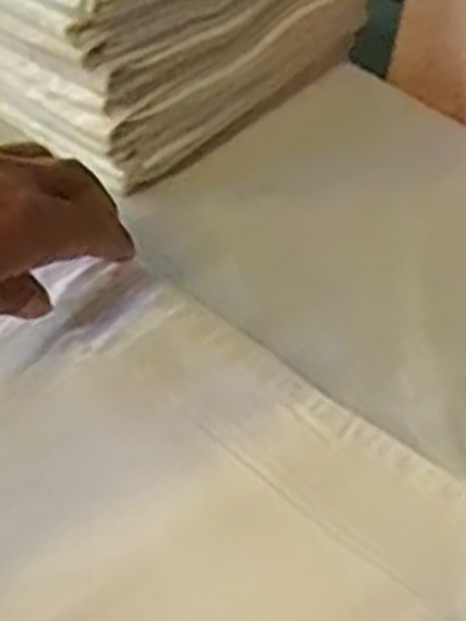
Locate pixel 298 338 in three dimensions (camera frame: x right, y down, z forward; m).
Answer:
(0.030, 0.012, 0.490)

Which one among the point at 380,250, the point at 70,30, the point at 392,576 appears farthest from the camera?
the point at 380,250

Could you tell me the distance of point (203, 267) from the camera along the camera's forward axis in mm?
518

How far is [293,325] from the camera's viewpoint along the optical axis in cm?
49.6

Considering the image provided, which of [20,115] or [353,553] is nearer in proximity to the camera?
[353,553]

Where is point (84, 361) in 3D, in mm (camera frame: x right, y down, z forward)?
(-65, 22, 462)

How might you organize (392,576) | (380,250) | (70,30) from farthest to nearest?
(380,250), (70,30), (392,576)

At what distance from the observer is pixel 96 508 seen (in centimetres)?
41.9

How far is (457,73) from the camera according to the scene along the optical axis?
598 mm

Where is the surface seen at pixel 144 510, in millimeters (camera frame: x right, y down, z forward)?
(-35, 78, 419)

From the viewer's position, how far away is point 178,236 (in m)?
0.526

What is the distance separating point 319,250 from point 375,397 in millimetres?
90

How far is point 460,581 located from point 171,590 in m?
0.109

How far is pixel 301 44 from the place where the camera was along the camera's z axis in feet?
1.888

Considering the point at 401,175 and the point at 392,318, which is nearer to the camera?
the point at 392,318

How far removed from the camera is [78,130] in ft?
1.685

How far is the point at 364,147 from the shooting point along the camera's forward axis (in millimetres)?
570

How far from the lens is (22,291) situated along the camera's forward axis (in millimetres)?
435

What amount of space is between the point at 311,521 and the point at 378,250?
15.9 centimetres

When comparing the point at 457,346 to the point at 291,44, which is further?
the point at 291,44

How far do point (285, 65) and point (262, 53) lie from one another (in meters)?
0.025

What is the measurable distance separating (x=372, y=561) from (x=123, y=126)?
9.01 inches

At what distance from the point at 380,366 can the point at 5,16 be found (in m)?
0.241
